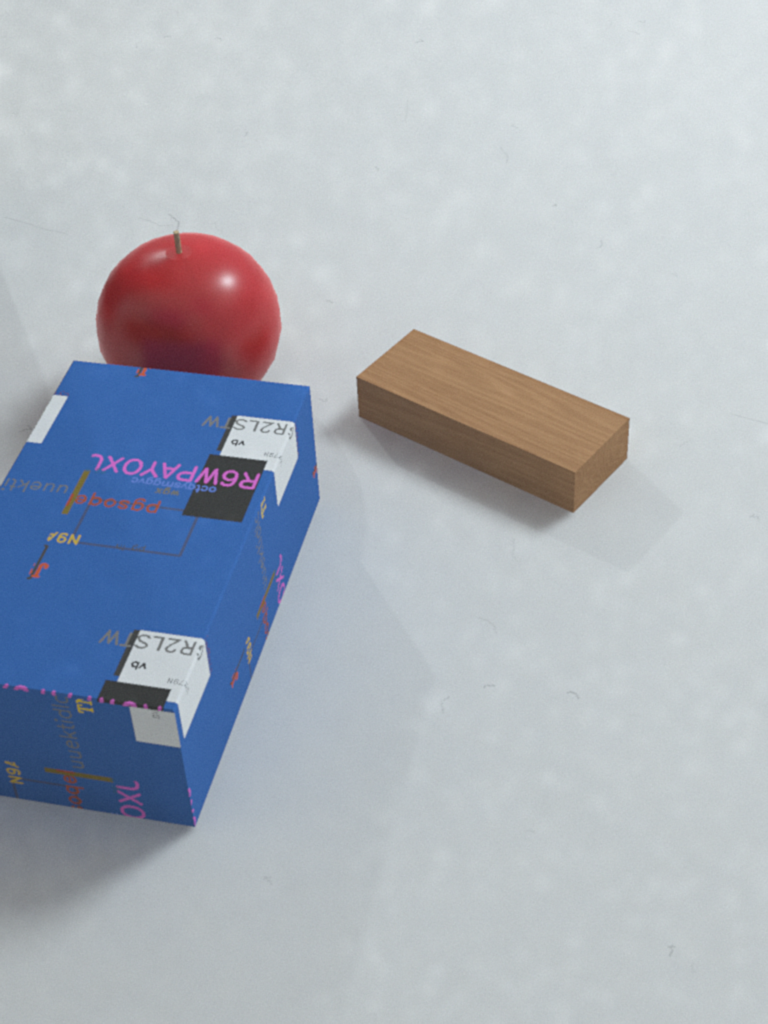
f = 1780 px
Q: nearer the camera? the box near (144, 580) or the block near (494, 419)
A: box
Q: nearer the camera? the surface at (229, 316) or the surface at (101, 280)
A: surface at (229, 316)
Q: nearer the camera? the surface at (282, 629) or the surface at (88, 357)
A: surface at (282, 629)
Q: nearer the camera? the surface at (546, 118) or the surface at (176, 605)
A: surface at (176, 605)
Q: If I'm looking through this camera, how far away is the surface at (123, 591)? (Unit: centimetres) Number only.
A: 62.1
Q: Taking depth into account, what's the distance between the surface at (546, 118) and the box near (144, 580)? (Unit: centimetres) Number only.
A: 45.3
